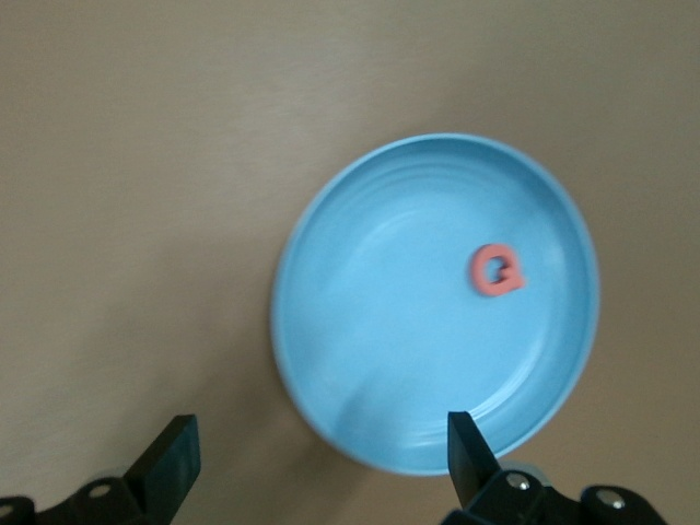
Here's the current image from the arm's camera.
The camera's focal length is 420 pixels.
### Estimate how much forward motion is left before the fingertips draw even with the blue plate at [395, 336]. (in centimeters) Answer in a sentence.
Moving straight along its axis, the tool tip reaches the level of the blue plate at [395, 336] after 9.5 centimeters.

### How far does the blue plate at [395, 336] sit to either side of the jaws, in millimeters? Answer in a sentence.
Laterally, the blue plate at [395, 336] lies away from the gripper tips by 38 millimeters to the right.

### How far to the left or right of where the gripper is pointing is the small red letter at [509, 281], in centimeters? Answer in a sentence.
For the fingers to line up with the small red letter at [509, 281], the hand should shift 11.0 centimeters to the right.

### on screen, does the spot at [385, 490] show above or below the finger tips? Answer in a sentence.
In the picture, the spot at [385, 490] is below the finger tips.

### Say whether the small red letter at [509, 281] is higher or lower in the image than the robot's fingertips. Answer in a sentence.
The small red letter at [509, 281] is higher in the image.

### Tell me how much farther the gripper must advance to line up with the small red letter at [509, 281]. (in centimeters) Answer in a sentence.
The approach depth from the fingertips to the small red letter at [509, 281] is about 10.3 centimeters.

